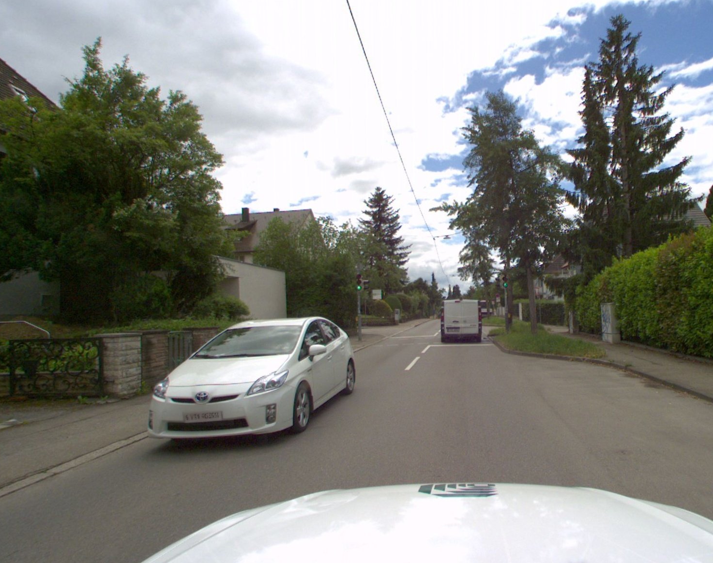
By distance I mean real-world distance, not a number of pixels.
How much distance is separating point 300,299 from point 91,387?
18.7 m

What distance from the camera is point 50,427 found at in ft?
24.4

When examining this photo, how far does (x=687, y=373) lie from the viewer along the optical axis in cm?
816

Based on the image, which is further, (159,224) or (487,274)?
(487,274)

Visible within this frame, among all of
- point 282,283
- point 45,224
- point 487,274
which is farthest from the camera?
point 487,274

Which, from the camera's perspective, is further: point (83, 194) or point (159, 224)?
point (83, 194)

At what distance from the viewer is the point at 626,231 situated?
19.6 metres

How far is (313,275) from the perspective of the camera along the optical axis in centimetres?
2764

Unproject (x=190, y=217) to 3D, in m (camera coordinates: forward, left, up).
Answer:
(15.41, 4.68, 1.82)

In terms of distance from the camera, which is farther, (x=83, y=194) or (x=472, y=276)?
(x=472, y=276)

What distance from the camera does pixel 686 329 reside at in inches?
387

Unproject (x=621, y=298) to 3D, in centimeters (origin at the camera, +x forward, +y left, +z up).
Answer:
(1448, -902, -54)

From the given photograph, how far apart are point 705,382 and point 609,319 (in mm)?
8919

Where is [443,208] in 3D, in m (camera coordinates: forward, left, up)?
(25.68, -4.97, 3.98)

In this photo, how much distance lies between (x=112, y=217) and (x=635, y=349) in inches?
605

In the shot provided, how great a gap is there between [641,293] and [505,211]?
22.7ft

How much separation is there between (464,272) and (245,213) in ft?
82.5

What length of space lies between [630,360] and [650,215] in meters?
11.2

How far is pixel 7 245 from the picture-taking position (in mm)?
14466

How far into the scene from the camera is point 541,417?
601 cm

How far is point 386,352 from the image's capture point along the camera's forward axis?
17.1 m

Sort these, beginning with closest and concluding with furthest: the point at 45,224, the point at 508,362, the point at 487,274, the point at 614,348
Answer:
1. the point at 508,362
2. the point at 614,348
3. the point at 45,224
4. the point at 487,274

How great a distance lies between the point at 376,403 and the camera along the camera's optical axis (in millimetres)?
7713
